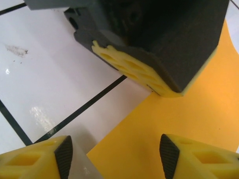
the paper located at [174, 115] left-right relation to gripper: Right.
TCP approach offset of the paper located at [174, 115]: 4.1 cm.
